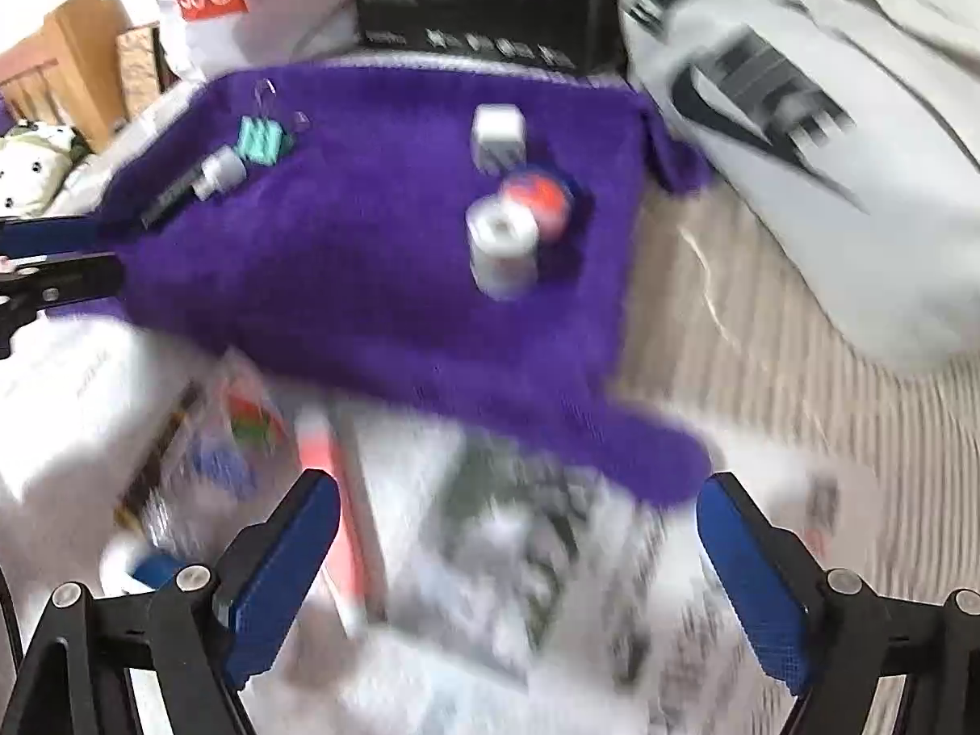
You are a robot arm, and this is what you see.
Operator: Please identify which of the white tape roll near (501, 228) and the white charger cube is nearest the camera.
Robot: the white tape roll
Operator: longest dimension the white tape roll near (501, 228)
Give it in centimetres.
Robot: approx. 4.5 centimetres
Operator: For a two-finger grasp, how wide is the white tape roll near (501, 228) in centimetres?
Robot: approx. 2.9 centimetres
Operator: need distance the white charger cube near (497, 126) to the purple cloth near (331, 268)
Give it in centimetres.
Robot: approx. 11.9 centimetres
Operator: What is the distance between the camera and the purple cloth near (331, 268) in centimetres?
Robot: approx. 23.5 centimetres
